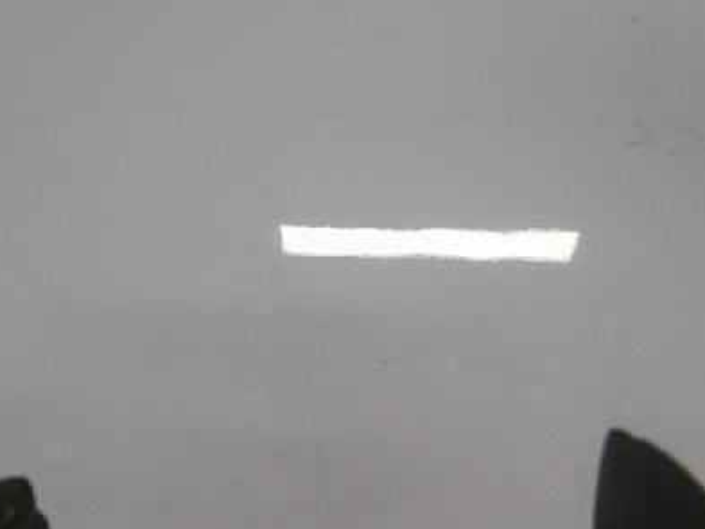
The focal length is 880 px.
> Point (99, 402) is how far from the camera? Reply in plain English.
It's about 349 mm away.
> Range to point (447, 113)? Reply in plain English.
About 361 mm.
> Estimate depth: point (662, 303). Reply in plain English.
Its depth is about 353 mm.
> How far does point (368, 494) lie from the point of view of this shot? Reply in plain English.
Looks like 343 mm.
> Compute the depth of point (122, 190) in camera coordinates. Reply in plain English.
Around 360 mm.
